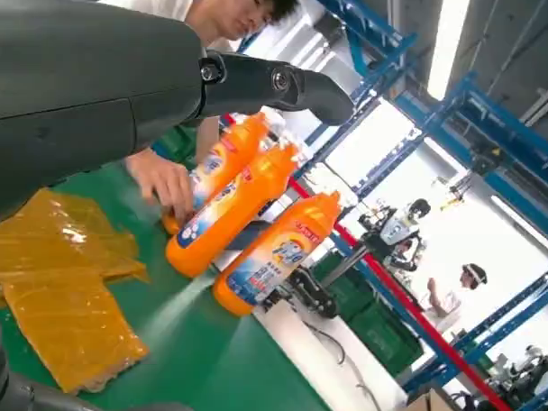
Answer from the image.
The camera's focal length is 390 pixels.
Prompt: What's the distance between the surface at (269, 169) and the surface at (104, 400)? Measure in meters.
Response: That's roughly 0.38 meters.

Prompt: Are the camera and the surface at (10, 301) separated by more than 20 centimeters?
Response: Yes

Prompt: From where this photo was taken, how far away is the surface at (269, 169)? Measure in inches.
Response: 24 inches, roughly.

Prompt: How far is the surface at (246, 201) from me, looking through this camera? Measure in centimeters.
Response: I'd say 62 centimeters.

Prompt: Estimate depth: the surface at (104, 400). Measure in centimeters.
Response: Somewhere near 35 centimeters.

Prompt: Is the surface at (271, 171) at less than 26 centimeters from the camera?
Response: No

